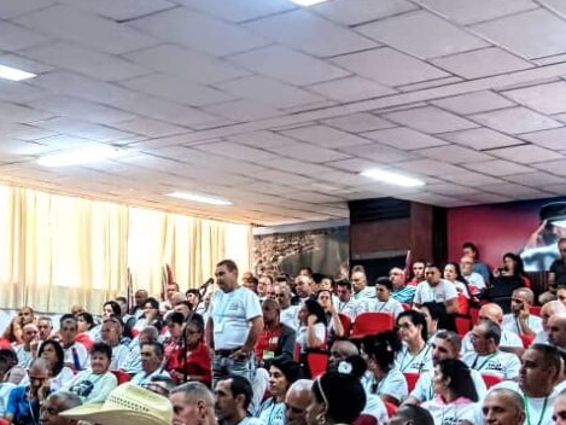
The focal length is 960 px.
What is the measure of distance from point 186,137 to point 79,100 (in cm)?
166

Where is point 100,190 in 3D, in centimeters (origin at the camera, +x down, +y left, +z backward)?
(-31, 256, -1343)

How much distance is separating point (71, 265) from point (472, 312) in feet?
21.5

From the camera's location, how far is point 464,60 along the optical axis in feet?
24.1

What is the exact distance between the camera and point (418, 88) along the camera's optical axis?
26.6ft

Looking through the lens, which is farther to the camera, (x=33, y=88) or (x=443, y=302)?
(x=443, y=302)

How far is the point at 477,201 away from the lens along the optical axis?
45.7 ft

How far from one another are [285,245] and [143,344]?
354 inches

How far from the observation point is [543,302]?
923 centimetres

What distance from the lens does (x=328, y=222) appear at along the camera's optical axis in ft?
52.5

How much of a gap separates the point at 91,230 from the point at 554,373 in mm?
10862

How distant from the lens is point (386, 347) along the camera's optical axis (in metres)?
7.31

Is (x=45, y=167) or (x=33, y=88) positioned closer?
(x=33, y=88)

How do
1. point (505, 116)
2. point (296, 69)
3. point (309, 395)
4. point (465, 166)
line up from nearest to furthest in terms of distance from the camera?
point (309, 395) → point (296, 69) → point (505, 116) → point (465, 166)

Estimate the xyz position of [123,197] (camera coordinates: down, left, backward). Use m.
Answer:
(-0.22, 2.34, -14.05)

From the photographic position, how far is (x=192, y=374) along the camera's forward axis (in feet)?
24.5

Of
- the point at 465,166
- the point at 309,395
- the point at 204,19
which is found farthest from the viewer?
the point at 465,166

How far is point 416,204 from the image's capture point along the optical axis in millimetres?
14022

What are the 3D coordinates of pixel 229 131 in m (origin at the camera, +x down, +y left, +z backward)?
(-0.83, 0.54, -9.74)

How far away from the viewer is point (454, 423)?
499 cm

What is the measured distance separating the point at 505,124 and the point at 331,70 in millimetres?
2524

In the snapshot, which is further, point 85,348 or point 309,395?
point 85,348

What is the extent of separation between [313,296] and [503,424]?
5624 mm
